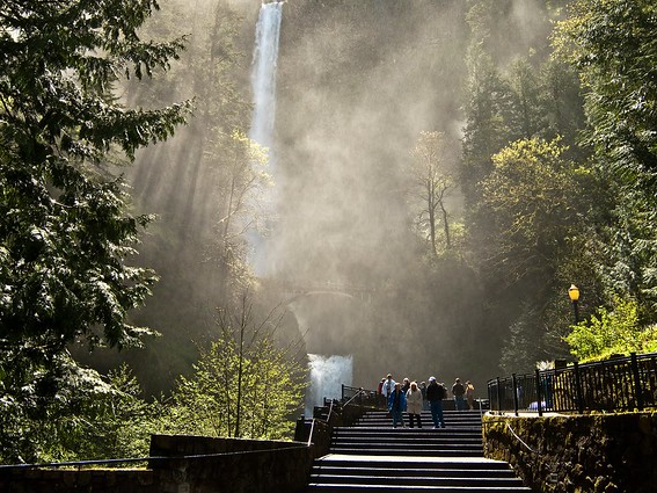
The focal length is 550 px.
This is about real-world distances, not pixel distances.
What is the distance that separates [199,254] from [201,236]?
2817 mm

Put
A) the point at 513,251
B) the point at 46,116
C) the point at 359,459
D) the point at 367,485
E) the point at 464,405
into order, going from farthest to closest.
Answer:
the point at 513,251, the point at 464,405, the point at 359,459, the point at 367,485, the point at 46,116

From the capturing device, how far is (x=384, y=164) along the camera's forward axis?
75.5 metres

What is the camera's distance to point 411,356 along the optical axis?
175 feet

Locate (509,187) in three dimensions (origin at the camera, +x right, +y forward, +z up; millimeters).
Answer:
(12903, 39545, 4222)

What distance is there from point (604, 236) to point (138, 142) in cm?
3039

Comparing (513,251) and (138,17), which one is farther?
(513,251)

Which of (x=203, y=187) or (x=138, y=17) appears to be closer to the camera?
(x=138, y=17)

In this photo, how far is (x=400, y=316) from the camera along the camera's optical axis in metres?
55.7

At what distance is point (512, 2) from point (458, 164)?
72.3ft

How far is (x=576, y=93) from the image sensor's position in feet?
144

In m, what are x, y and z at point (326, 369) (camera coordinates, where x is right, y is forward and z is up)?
(-0.24, 54.67, -12.24)

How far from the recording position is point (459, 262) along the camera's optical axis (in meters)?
51.8

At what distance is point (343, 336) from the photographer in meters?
62.4

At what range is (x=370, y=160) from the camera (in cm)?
7662

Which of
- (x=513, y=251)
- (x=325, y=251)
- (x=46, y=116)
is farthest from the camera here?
(x=325, y=251)

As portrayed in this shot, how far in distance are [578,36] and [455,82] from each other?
185 feet

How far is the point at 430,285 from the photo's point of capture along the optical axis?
177 ft

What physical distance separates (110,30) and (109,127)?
5.93 ft

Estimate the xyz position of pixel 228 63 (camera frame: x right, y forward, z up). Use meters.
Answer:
(-8.53, 46.73, 15.67)

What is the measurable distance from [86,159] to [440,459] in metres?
10.6

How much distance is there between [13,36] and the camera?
846 cm

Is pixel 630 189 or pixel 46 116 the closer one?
pixel 46 116
